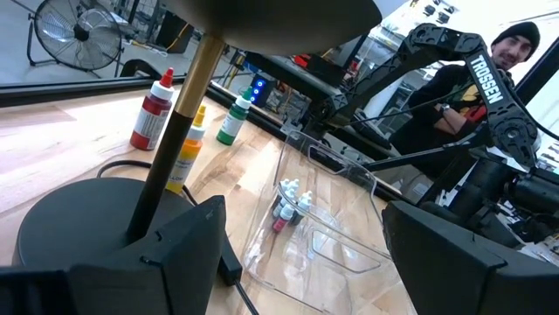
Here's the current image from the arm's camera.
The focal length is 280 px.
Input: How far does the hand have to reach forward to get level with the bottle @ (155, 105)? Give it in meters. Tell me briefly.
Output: 0.296 m forward.
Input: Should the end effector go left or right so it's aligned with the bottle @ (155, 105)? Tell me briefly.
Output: Left!
